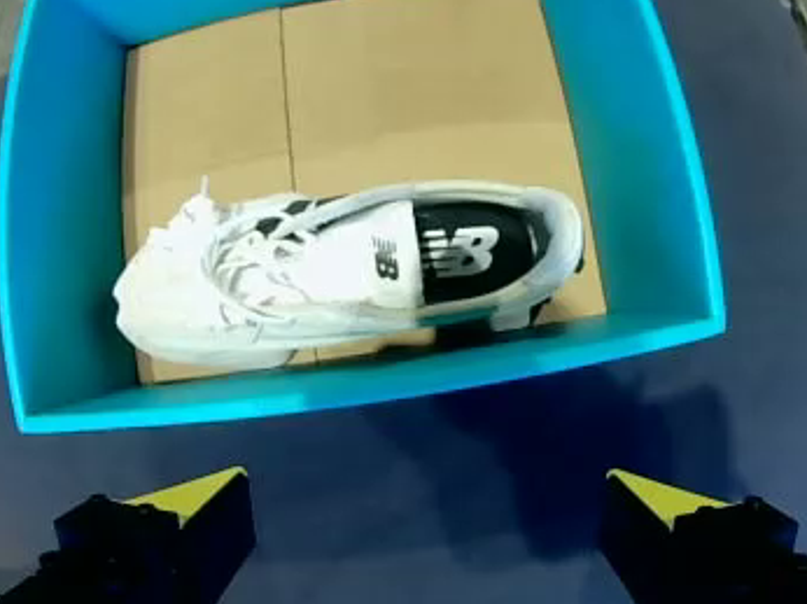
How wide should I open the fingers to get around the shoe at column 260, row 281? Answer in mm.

It measures about 71 mm.

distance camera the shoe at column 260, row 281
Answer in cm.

It's roughly 24.6 cm from the lens.

